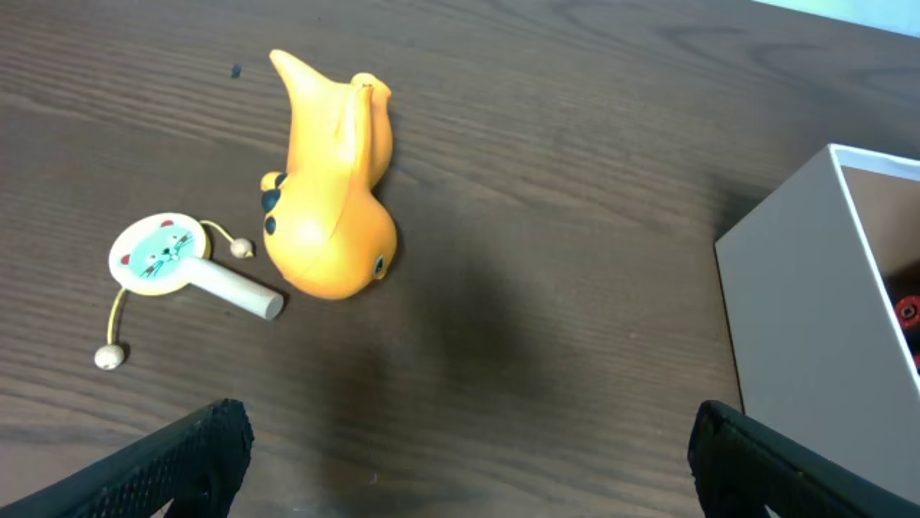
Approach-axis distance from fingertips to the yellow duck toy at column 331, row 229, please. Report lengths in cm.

13.3 centimetres from the fingertips.

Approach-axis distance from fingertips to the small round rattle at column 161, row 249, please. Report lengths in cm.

16.5 centimetres from the fingertips.

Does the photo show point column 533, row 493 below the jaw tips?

Yes.

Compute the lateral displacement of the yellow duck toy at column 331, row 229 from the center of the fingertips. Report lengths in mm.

62 millimetres to the left, roughly.

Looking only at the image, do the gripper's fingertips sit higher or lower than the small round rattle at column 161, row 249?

In the image, the gripper's fingertips appear lower than the small round rattle at column 161, row 249.

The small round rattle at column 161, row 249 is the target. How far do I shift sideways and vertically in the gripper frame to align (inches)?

Go 6.6 inches to the left and 1.5 inches down.

